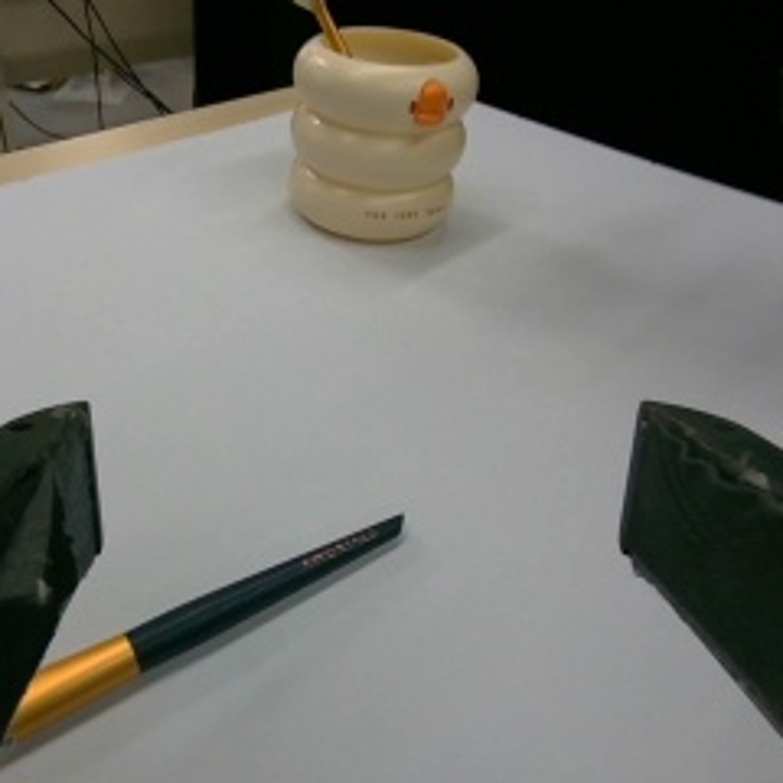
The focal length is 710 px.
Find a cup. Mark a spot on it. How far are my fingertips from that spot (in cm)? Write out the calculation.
Where the fingertips would meet: pixel (366, 438), depth ≈ 11.4 cm
Cup: pixel (386, 96), depth ≈ 36.1 cm
Ahead = object depth − fingertip depth = 36.1 − 11.4 = 24.7 cm
Right of the fingertips ≈ 3.1 cm
Down from the fingertips ≈ -15.9 cm
Distance = √(ahead² + right² + down²) = √(24.7² + 3.1² + (-15.9)²) = 29.5 cm
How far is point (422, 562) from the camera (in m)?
0.25
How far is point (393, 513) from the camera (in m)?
0.26
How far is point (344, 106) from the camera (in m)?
0.37
